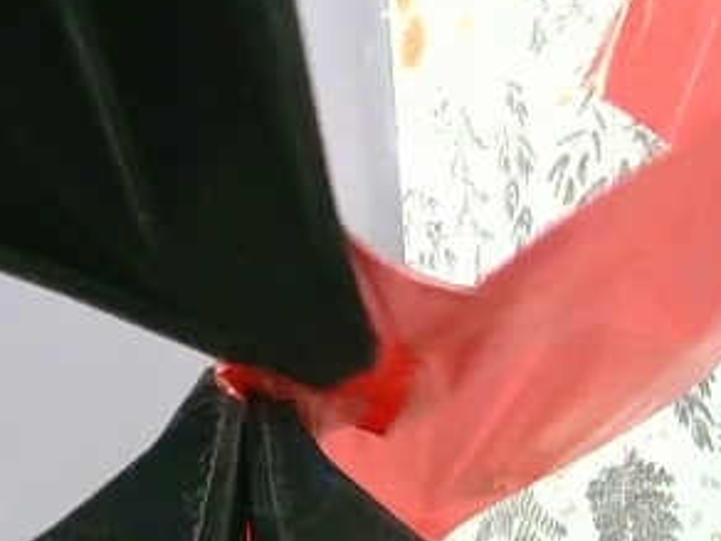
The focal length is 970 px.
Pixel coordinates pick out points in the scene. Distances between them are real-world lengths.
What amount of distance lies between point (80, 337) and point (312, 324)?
50.1 cm

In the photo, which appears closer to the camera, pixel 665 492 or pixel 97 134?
pixel 97 134

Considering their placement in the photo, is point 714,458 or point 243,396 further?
point 714,458

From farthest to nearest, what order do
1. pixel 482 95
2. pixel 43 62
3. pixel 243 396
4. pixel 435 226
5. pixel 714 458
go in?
pixel 435 226 → pixel 482 95 → pixel 714 458 → pixel 243 396 → pixel 43 62

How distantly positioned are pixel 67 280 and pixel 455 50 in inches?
21.20

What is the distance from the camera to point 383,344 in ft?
0.496

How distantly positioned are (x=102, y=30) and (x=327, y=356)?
0.182ft

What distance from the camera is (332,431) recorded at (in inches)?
5.91

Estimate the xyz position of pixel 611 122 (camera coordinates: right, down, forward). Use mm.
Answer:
(122, -73, 492)

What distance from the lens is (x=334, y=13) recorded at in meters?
0.725

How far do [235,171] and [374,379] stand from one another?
0.047 metres

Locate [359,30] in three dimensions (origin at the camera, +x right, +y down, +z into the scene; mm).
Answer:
(-2, -179, 730)

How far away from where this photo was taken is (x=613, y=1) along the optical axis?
49.1cm

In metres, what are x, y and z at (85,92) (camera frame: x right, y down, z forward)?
(-0.032, -0.020, 0.109)

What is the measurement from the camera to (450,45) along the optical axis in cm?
63.0

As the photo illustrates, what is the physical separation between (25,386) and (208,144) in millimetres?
512

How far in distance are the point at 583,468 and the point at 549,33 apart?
231 millimetres

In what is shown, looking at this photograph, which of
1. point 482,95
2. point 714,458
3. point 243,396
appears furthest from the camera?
point 482,95

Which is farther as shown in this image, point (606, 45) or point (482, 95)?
point (482, 95)

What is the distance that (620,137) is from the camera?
486 millimetres

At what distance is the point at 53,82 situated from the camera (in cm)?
10.7

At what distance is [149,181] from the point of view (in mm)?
116

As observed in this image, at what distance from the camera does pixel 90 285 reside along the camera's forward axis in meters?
0.118
